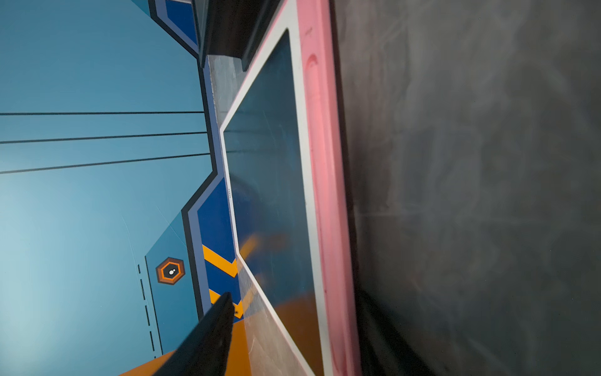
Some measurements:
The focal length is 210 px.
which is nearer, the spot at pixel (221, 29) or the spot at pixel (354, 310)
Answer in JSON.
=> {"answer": "spot at pixel (354, 310)"}
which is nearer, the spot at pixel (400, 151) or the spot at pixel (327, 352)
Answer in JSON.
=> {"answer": "spot at pixel (400, 151)"}
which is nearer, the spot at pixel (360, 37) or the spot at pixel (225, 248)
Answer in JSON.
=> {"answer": "spot at pixel (360, 37)"}
